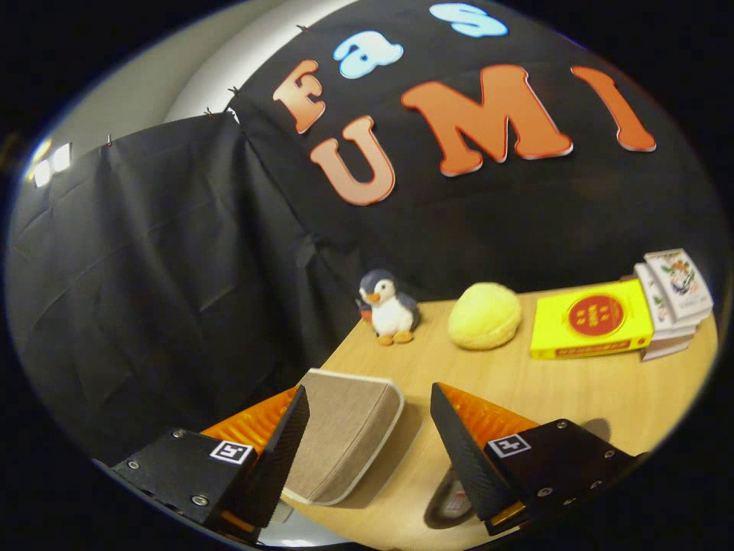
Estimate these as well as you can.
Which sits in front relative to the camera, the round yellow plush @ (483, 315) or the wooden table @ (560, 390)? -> the wooden table
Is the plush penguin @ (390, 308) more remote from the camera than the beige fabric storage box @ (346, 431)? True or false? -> true
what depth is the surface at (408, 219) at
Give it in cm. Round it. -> 80 cm
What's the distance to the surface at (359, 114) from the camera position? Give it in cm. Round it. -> 64 cm
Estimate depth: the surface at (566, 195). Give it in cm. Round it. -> 45 cm
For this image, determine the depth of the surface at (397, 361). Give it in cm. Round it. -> 60 cm
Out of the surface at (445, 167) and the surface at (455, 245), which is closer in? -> the surface at (445, 167)
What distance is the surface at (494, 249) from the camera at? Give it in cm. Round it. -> 67 cm
